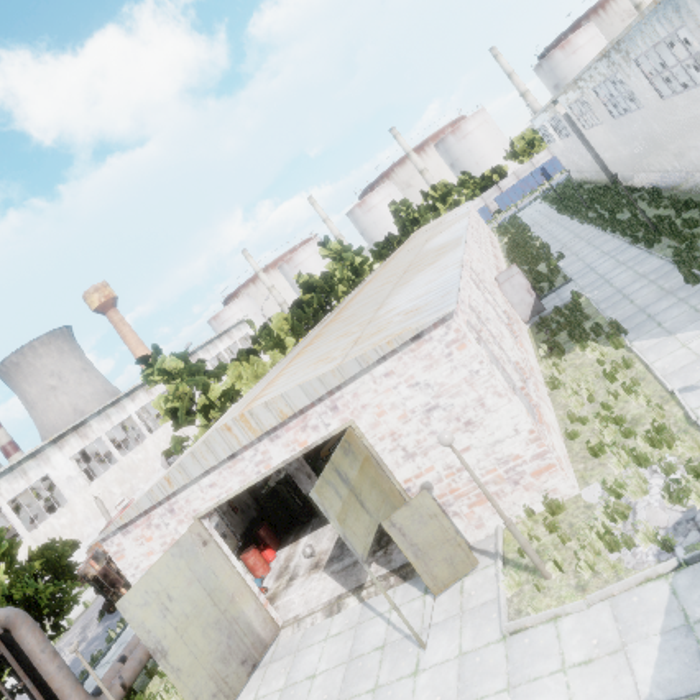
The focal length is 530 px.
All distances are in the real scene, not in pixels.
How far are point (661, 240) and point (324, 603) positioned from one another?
19.5 m

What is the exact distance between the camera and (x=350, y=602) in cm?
1473

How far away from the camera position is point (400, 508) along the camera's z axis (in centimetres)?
1218

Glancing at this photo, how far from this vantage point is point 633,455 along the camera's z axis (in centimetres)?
1176

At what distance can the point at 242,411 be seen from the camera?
1370 cm

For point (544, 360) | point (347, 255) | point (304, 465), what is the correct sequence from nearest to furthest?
point (544, 360)
point (304, 465)
point (347, 255)

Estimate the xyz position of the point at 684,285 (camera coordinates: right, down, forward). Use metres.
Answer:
(11.05, -2.27, 17.80)

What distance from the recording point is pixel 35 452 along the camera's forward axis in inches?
1534

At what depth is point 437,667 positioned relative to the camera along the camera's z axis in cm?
1094

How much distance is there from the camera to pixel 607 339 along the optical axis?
59.2 feet

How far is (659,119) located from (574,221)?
15.7 m

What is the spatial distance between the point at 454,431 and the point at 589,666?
4.91 meters

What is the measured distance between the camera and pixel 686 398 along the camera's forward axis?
12.8 meters

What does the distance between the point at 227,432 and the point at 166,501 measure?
330 cm

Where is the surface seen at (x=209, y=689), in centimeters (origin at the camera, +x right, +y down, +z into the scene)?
(-350, 817, 1399)

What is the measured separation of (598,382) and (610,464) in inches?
161

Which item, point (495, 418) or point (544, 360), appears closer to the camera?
point (495, 418)

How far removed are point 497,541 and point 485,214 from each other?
68438 millimetres

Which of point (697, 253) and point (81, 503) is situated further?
point (81, 503)

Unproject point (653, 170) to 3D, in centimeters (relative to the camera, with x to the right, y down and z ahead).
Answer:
(1658, -1001, 2852)

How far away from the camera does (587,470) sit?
1296cm

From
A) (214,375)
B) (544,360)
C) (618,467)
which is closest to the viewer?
(618,467)

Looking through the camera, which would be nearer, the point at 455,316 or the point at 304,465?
the point at 455,316
